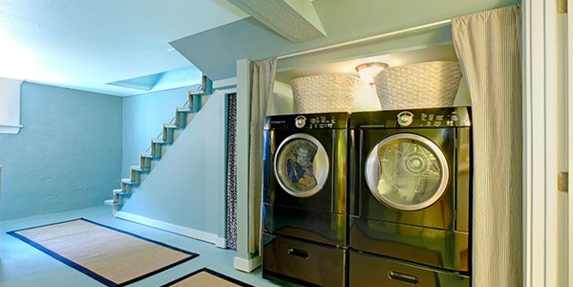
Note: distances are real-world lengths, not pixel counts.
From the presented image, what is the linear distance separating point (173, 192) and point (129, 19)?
2.30 metres

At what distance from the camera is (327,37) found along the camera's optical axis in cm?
216

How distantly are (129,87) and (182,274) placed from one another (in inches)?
148

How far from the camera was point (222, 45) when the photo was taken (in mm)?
2705

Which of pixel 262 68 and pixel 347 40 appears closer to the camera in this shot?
pixel 347 40

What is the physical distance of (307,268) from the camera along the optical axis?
2145 millimetres

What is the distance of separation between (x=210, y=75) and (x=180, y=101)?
76.9 inches

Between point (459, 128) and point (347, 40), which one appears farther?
point (347, 40)

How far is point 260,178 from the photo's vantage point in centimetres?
257

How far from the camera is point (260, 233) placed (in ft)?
8.19

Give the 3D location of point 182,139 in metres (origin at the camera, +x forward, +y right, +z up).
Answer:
(3.82, -1.42, 0.06)

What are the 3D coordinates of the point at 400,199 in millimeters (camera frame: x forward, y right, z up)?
(1823, 747, -366)

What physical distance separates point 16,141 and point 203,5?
4412 millimetres

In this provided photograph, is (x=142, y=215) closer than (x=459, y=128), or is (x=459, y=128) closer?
(x=459, y=128)

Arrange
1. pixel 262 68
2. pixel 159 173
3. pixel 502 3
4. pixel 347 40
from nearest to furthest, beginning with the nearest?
pixel 502 3
pixel 347 40
pixel 262 68
pixel 159 173

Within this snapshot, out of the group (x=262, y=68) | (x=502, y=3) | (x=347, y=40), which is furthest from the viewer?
(x=262, y=68)

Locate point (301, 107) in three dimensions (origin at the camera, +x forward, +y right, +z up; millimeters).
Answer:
(2316, 123, 298)

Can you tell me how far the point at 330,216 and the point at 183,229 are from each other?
2.45 meters

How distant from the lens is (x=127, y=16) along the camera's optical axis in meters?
2.34

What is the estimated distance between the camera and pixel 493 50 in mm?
1584

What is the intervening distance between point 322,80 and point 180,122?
255cm

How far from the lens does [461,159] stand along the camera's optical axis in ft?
5.38

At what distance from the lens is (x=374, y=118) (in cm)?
190
